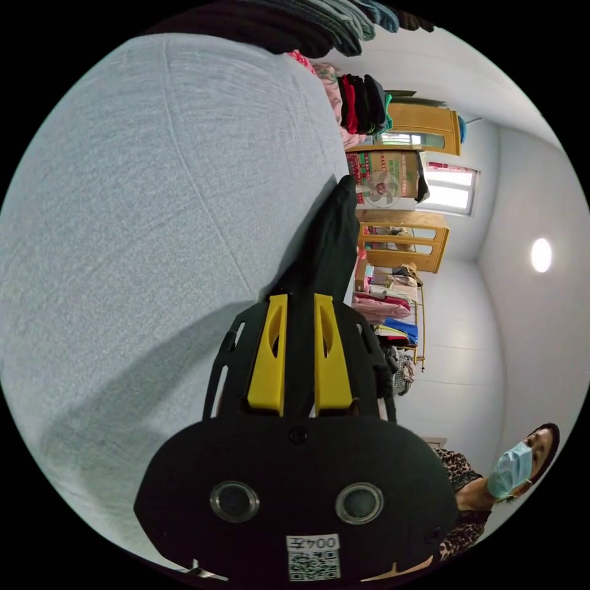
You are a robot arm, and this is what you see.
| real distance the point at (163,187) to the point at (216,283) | 10.5 cm |
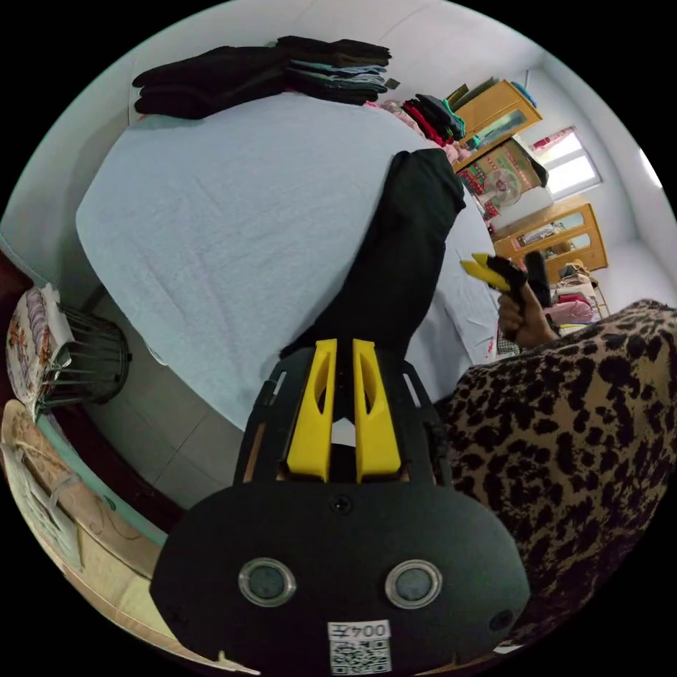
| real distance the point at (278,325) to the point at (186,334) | 12.4 cm |
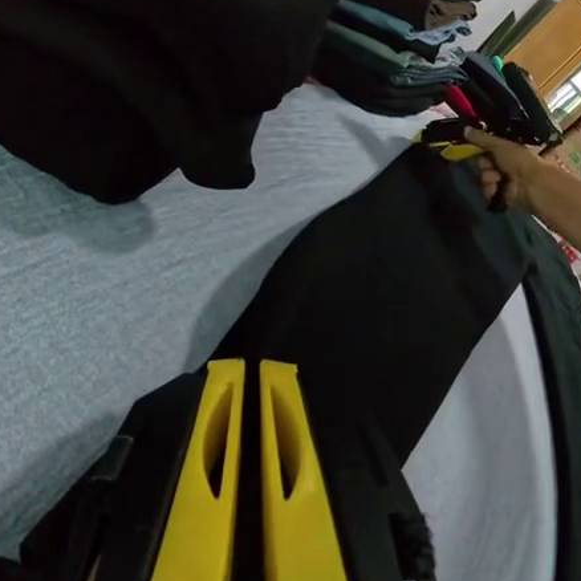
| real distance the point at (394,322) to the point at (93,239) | 22.4 cm |
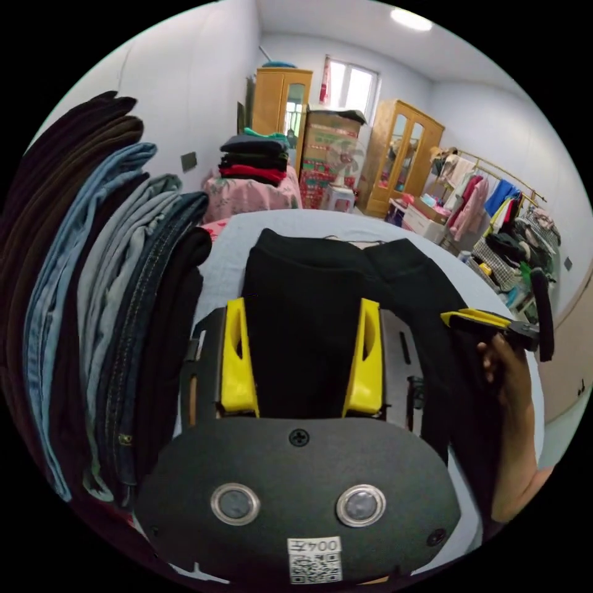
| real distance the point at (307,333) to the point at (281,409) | 9.9 cm |
